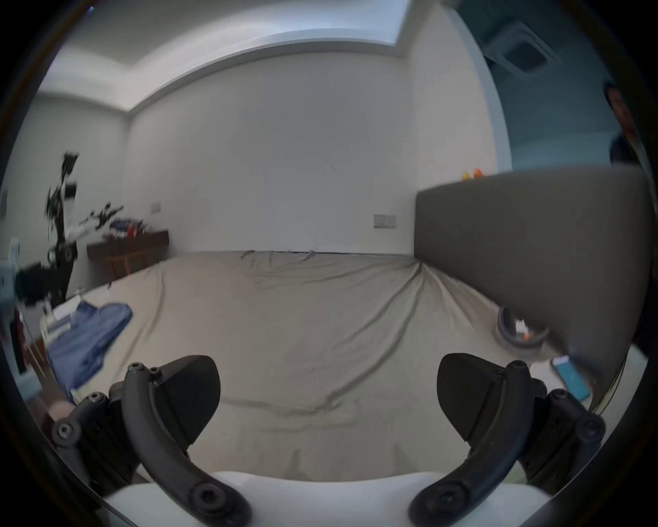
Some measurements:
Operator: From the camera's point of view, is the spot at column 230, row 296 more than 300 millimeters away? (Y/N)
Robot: Y
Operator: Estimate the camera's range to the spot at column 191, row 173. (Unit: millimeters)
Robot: approx. 1323 millimeters
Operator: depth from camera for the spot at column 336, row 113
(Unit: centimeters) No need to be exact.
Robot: approx. 121 centimeters
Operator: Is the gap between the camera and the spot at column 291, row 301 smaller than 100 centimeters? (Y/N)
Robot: Y
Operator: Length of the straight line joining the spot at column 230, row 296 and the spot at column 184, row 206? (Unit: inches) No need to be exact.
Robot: approx. 53 inches
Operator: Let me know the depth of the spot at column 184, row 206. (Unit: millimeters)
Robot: approx. 1398 millimeters
